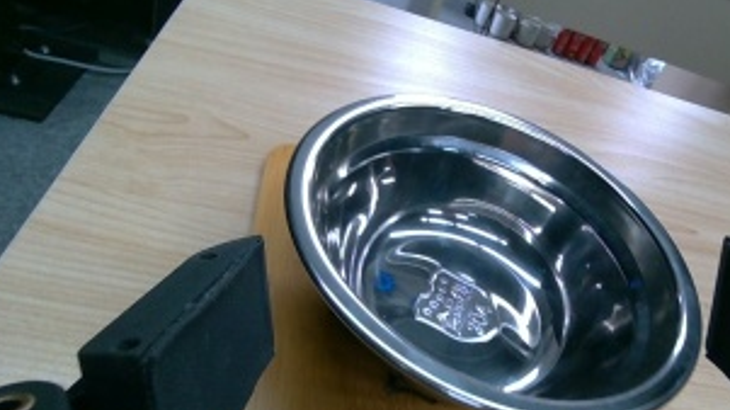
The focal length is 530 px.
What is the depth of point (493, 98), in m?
0.34
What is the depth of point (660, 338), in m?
0.16
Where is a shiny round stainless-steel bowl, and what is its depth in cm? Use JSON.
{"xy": [495, 263], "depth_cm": 21.1}
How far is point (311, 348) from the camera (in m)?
0.17
